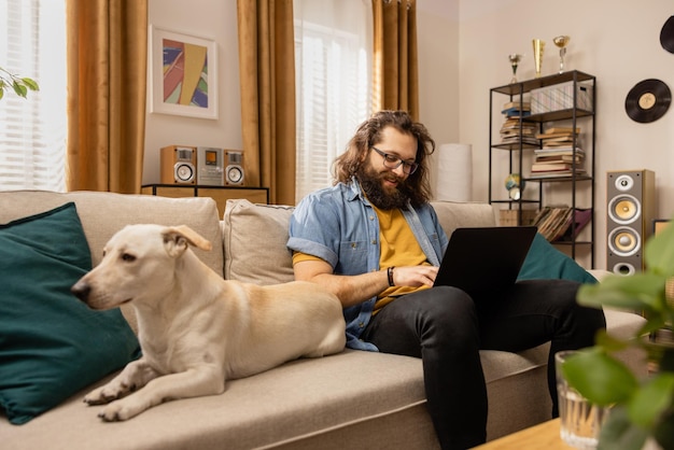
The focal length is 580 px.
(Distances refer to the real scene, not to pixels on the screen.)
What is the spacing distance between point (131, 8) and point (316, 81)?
4.75ft

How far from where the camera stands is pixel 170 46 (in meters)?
3.75

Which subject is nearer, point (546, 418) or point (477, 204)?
point (546, 418)

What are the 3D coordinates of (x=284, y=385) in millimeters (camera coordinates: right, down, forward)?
(-121, 373, 1345)

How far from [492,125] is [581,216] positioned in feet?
3.93

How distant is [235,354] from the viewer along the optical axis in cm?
138

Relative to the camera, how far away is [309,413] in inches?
48.9

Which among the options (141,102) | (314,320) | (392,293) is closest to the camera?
(314,320)

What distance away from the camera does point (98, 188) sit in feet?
11.0

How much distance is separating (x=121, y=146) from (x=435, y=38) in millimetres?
3009

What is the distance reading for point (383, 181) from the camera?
210 cm

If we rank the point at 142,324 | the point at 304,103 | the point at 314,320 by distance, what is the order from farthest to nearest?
1. the point at 304,103
2. the point at 314,320
3. the point at 142,324

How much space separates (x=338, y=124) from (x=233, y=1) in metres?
1.19

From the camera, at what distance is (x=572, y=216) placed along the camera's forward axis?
14.0ft

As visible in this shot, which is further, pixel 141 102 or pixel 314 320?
pixel 141 102

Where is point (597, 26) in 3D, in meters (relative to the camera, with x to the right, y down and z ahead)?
(1.93, -1.48, 4.31)

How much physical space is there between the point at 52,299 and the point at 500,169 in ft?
14.1

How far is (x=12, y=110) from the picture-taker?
3.25 meters

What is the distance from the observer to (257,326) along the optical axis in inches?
56.5

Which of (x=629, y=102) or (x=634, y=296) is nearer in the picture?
(x=634, y=296)

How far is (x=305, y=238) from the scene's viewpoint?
1.83m

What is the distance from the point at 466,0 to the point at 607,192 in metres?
2.44

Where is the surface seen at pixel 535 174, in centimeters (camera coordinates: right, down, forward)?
(152, -38, 443)
